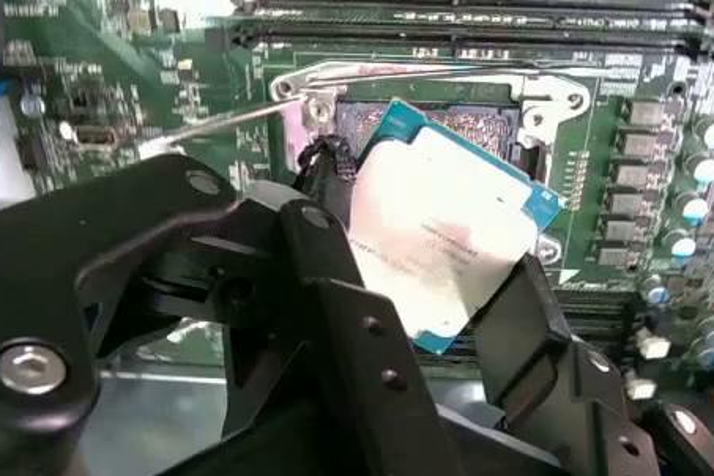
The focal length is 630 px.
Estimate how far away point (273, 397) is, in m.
0.095
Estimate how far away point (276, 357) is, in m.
0.101
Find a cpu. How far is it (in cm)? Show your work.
Pixel: (434, 240)
Opposite edges: (351, 188), (504, 279)
Span in the image = √((504 - 351)² + (279 - 188)²) = 178 px
Physical span ≈ 4.3 cm
Distance = focal length · physical span / span in the image = 630 · 4.3 / 178 = 15.2 cm
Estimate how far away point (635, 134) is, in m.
0.200
